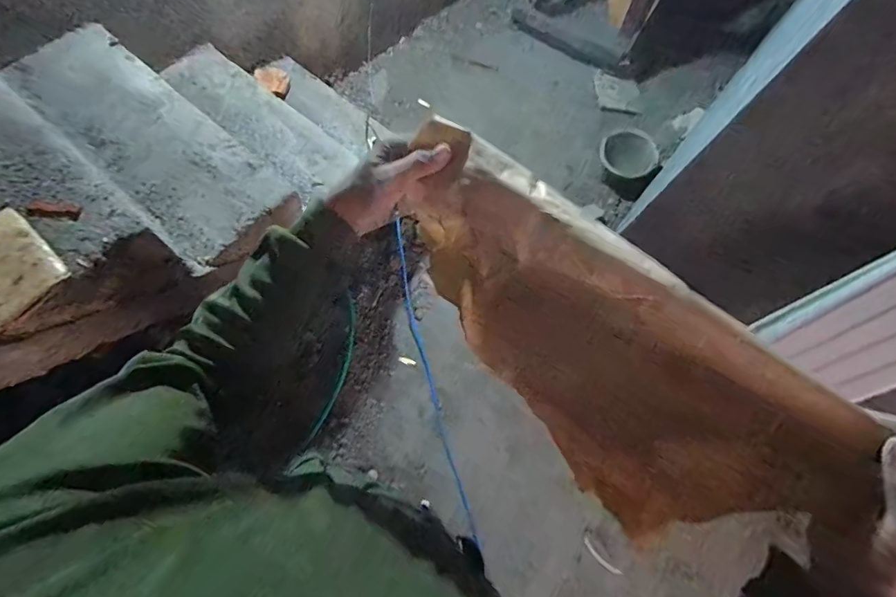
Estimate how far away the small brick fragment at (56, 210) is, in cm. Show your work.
Endpoints: (25, 207), (81, 213)
Actual size ≈ 8.1 cm
Size in the image = √((81 − 25)² + (213 − 207)²) = 56 px
Focal length ≈ 460 px
Depth = focal length × actual size / size in the image = 460 × 8.1 / 56 = 66.5 cm
